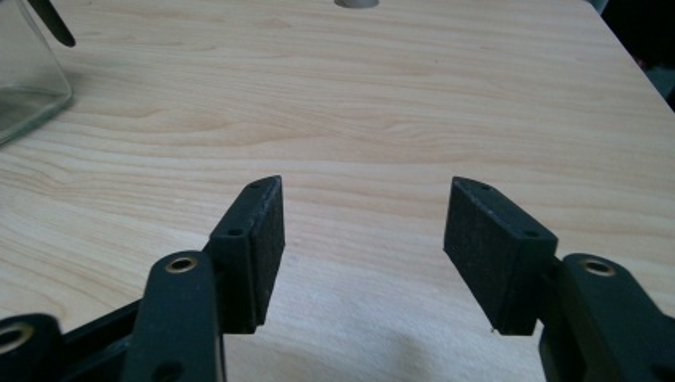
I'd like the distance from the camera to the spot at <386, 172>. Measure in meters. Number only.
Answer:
0.195
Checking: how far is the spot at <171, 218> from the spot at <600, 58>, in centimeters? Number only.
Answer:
36.8
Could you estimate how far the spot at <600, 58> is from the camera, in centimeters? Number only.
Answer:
30.5
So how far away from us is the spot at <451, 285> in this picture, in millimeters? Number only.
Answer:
149
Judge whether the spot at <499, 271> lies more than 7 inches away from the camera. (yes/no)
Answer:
no
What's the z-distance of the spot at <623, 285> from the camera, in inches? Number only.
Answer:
2.4
